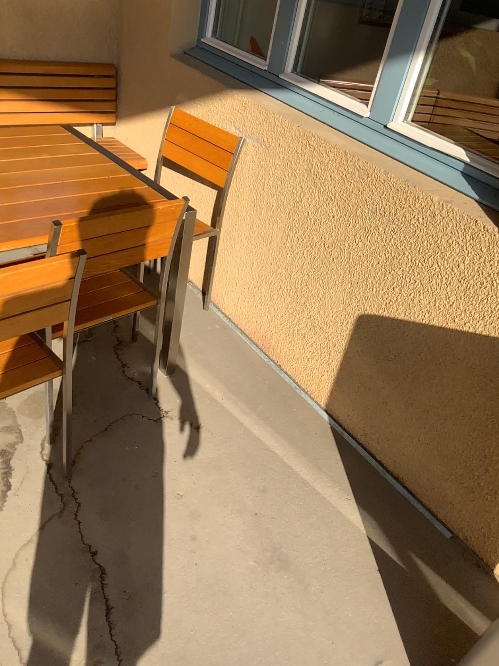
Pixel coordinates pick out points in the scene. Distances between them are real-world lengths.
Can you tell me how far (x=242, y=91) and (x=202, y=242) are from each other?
2.54ft

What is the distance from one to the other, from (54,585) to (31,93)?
241 centimetres

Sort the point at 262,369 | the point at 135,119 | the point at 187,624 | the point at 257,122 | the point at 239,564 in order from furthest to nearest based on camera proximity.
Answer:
the point at 135,119 > the point at 262,369 > the point at 257,122 > the point at 239,564 > the point at 187,624

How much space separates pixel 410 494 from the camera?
6.64 feet

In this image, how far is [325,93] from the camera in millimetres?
2166

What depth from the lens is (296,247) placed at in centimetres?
223

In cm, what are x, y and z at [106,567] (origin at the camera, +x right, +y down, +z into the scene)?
(-41, 67, 158)

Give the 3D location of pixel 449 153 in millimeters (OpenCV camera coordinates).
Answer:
(644, -575, 1793)

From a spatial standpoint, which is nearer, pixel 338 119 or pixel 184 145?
pixel 338 119

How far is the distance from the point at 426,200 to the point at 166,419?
120 centimetres

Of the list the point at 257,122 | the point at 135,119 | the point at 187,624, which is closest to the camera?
the point at 187,624

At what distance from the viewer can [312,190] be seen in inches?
82.3

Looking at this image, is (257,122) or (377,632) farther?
(257,122)

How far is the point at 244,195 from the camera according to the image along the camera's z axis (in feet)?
7.96

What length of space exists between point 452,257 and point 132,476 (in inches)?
48.9

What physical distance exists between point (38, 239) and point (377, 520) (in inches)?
55.1

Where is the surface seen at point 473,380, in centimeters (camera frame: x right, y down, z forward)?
(69, 15, 171)

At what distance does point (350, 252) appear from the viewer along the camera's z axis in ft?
6.57

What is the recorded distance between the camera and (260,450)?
2068 millimetres

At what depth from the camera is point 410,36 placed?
5.87 feet

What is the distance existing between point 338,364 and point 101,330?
1.04m

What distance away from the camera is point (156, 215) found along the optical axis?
1.68 m
